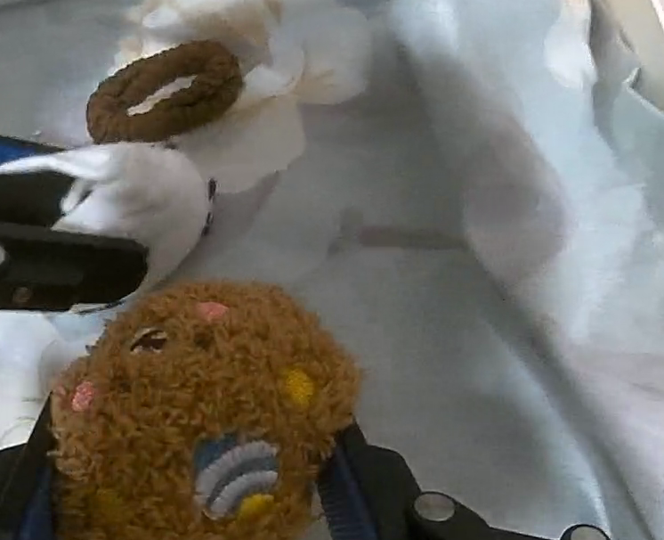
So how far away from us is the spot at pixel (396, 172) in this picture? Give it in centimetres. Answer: The camera is 15.6 centimetres from the spot at pixel (396, 172).
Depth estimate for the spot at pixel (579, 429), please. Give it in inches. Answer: About 5.0 inches from the camera.
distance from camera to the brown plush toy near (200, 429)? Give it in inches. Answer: Maybe 3.3 inches.
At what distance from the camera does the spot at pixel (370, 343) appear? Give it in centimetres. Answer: About 14.3 centimetres from the camera.
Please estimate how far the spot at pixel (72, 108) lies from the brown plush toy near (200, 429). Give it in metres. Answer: My estimate is 0.140 metres.
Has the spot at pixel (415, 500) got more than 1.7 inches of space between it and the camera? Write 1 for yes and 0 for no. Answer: 1
